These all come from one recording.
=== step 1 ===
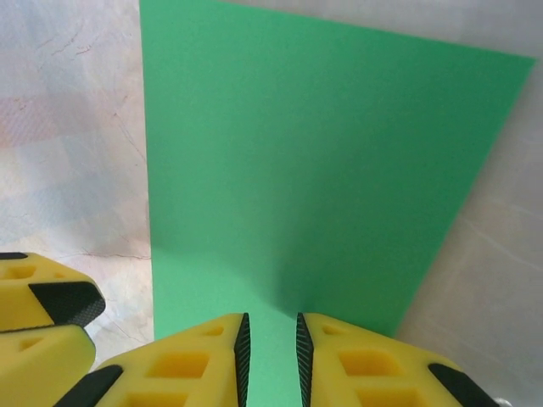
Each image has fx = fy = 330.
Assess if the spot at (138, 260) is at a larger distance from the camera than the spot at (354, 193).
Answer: yes
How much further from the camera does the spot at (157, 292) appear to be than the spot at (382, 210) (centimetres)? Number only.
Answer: 7.4
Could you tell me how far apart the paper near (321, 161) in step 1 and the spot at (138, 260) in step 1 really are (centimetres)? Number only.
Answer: 10.5
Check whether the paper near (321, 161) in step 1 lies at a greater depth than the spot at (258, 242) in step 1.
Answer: no
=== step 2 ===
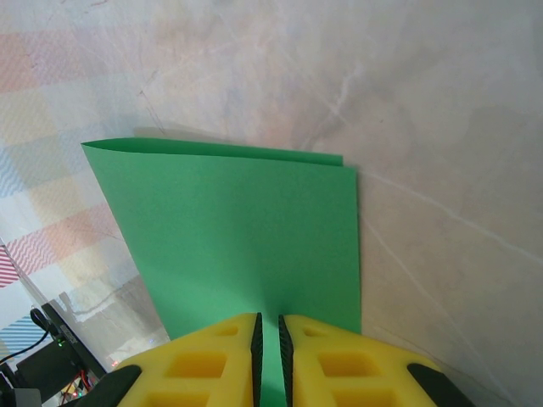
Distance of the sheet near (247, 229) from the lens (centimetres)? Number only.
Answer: 8.3
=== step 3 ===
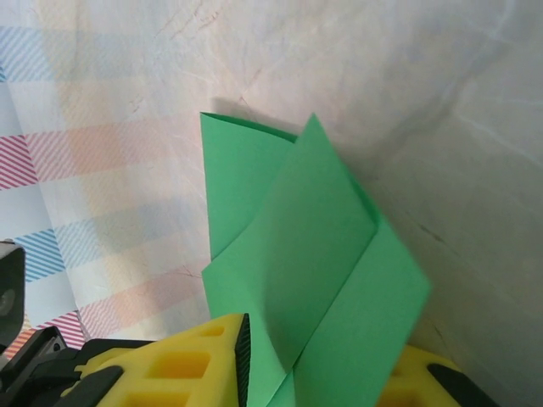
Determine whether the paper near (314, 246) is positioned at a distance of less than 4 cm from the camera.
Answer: no
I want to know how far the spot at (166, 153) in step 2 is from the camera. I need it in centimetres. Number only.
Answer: 9.4
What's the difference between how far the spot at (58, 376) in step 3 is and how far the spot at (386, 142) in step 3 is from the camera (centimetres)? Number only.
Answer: 7.4
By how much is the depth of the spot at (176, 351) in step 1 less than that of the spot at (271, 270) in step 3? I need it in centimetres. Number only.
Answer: 2.7
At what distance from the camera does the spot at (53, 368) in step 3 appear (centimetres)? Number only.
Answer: 14.2
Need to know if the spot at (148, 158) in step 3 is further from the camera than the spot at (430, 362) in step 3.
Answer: yes
